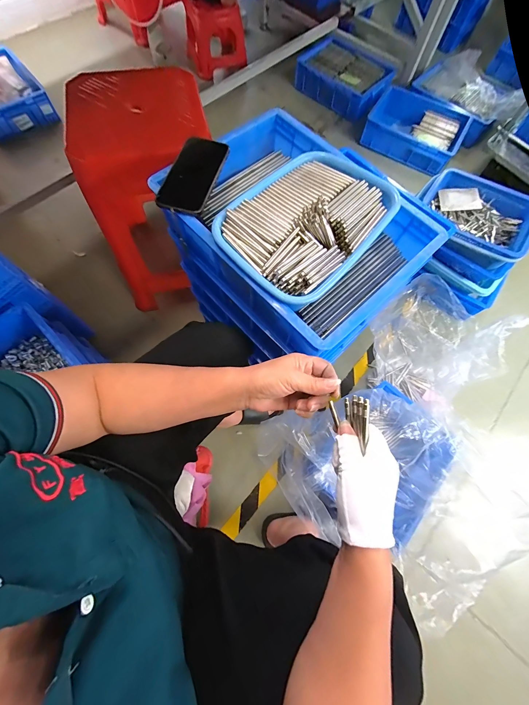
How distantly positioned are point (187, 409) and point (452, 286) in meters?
0.929

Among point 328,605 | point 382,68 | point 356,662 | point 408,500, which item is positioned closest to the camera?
point 356,662

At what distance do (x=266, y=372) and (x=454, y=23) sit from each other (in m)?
2.309

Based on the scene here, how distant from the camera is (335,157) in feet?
1.545

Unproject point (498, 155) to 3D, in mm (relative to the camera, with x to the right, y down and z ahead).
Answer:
(934, -787, 1062)

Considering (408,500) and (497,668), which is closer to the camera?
(408,500)

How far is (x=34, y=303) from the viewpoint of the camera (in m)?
0.623

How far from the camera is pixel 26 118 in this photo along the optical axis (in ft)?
3.477

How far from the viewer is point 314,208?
0.417 m

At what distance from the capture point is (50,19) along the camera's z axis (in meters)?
1.342

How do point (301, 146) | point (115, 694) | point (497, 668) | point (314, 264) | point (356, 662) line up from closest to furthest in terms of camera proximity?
point (115, 694), point (356, 662), point (314, 264), point (301, 146), point (497, 668)

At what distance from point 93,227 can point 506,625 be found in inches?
70.93

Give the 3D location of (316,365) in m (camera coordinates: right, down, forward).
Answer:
(0.068, 0.017, 0.346)

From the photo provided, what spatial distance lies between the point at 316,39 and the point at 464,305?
1.518 meters

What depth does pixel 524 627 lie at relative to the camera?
2.285 feet

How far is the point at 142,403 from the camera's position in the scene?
1.051 feet

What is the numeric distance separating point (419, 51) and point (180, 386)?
180.0cm

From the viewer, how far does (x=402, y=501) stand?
0.603 metres

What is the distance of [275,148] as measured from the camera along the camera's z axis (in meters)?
0.550

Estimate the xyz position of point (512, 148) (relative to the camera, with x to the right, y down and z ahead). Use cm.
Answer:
(95.8, -79.0, 102.6)

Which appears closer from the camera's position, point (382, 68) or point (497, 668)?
point (497, 668)

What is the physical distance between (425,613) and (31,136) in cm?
204.4

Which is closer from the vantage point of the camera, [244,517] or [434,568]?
[434,568]
